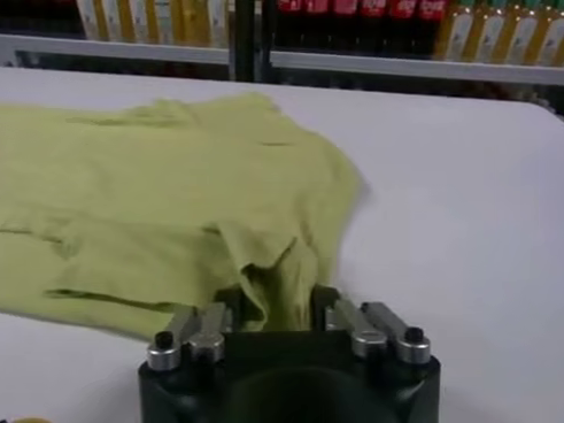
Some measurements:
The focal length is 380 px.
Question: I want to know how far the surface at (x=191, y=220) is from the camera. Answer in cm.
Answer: 28.9

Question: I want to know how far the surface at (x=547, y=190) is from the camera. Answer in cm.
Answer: 35.4

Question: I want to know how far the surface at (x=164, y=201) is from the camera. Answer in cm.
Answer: 30.7

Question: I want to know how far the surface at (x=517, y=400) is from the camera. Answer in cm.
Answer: 19.5

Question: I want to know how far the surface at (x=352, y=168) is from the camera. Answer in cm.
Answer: 36.6

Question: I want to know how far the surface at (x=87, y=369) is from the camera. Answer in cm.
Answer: 19.4

